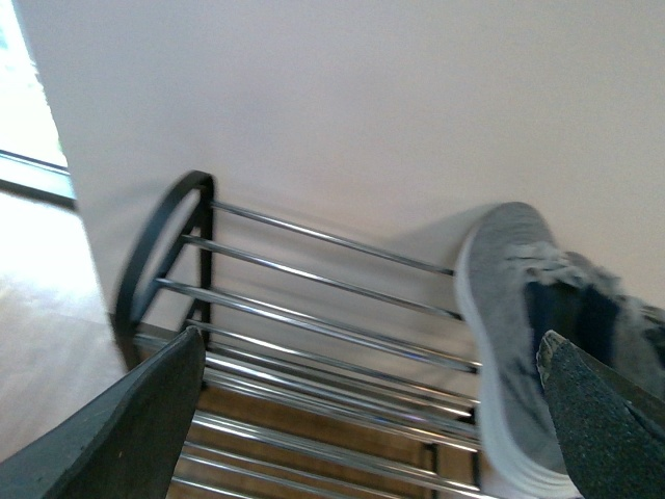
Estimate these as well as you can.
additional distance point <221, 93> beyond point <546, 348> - 28 centimetres
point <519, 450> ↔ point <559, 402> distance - 23 centimetres
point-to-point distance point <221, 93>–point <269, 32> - 7 centimetres
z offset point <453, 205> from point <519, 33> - 12 centimetres
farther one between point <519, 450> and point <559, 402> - point <519, 450>
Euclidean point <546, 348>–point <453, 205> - 34 centimetres
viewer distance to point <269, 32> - 34 centimetres
